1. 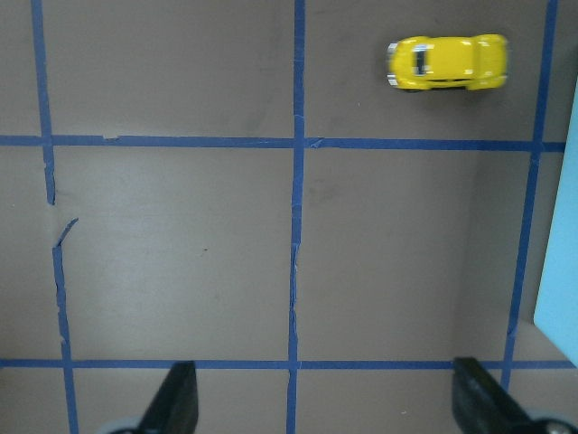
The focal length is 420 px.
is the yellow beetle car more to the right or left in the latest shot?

right

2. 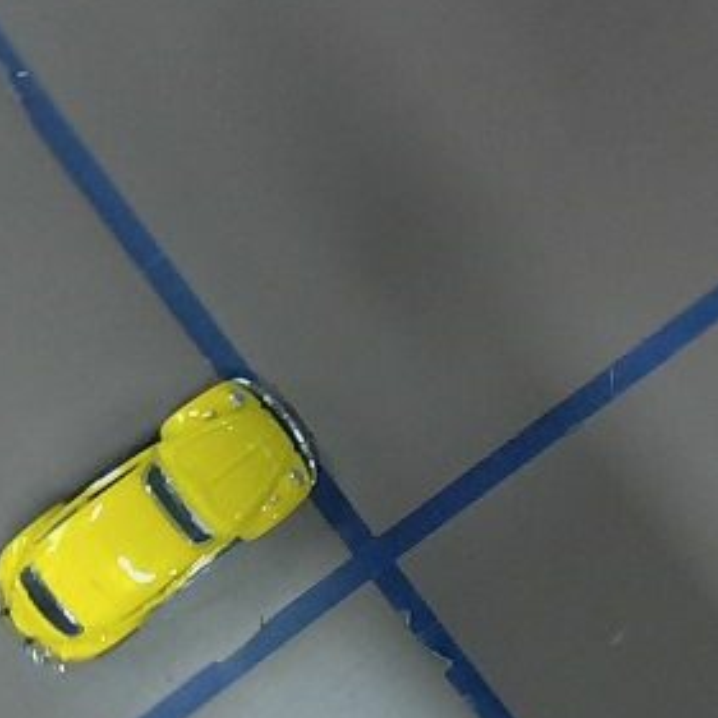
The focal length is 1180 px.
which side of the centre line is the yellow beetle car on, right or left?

left

